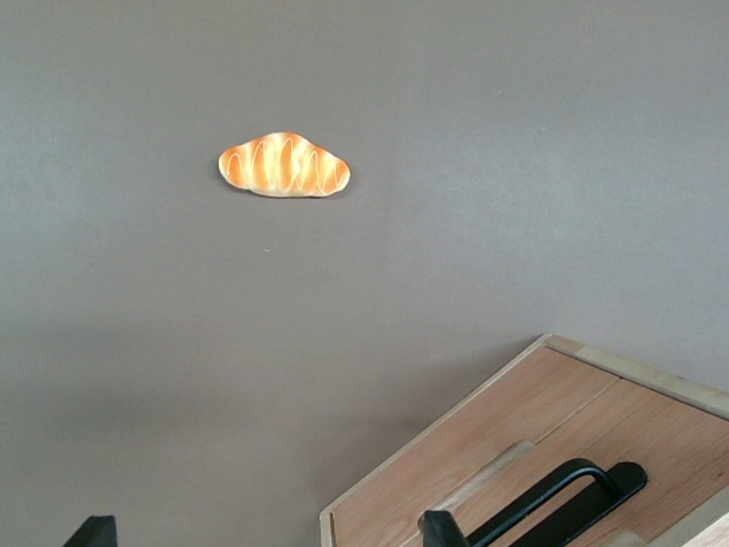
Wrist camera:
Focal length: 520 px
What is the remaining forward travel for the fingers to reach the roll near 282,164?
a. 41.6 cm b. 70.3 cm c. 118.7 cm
a
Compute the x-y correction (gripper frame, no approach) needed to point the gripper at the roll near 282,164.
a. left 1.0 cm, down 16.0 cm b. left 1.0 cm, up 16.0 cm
b
